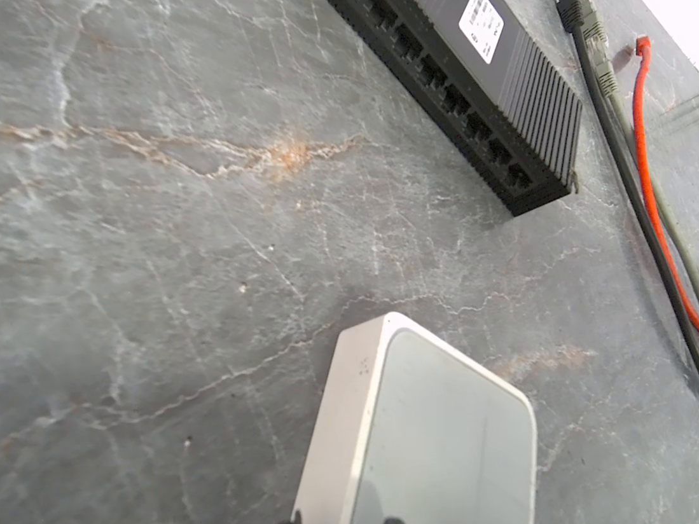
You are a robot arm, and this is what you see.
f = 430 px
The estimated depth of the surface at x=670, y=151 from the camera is 42.3 cm.
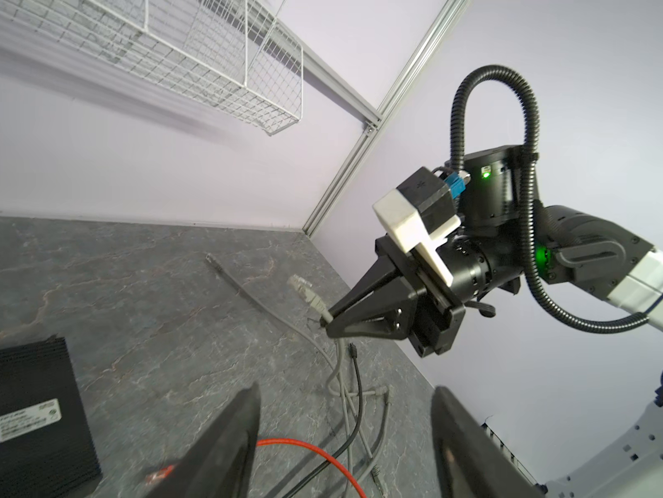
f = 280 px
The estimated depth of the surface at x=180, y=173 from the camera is 54.5 cm.
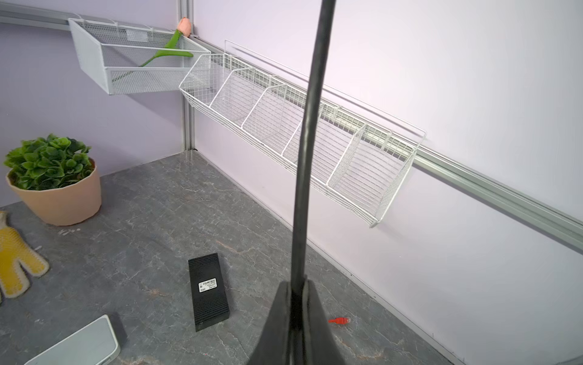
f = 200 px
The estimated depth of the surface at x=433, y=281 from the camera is 49.9 cm.
